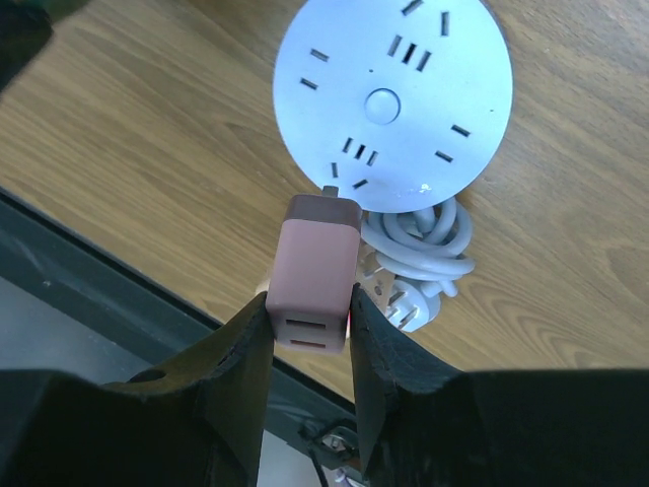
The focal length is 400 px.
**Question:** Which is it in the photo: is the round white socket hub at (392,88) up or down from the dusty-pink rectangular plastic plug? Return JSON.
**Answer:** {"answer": "up"}

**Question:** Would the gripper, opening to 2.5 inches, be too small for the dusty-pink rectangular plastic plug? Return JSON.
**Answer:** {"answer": false}

